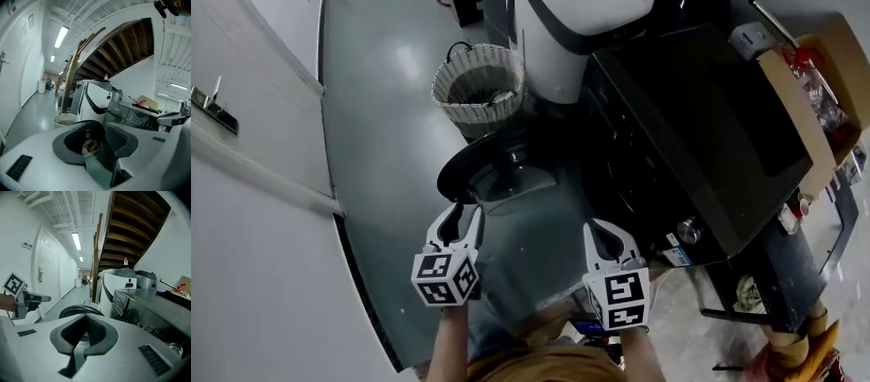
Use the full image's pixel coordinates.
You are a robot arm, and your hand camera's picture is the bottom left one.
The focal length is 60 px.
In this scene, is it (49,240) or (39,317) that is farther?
(49,240)

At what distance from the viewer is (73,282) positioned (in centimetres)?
375.3

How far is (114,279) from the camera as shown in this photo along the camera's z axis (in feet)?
2.442

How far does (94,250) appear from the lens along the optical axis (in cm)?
159.6

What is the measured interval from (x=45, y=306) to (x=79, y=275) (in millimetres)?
3630

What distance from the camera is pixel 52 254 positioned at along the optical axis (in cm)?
119.0

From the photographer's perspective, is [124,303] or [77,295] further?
[77,295]

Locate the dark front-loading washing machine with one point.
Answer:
(147, 314)

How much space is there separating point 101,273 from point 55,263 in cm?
146.7

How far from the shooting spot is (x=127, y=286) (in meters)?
0.744

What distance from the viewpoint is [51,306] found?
1.277 meters

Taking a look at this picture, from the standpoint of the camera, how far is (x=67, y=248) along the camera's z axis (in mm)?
2224

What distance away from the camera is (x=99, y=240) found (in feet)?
4.916

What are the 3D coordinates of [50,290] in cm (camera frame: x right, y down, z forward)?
(-123.5, 12.6, 126.2)

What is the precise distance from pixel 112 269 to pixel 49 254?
1583 mm

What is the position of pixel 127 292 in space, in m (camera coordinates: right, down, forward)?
(0.223, 0.043, 0.376)

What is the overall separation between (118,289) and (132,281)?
1.561 ft

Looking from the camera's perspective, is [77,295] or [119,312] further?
[77,295]
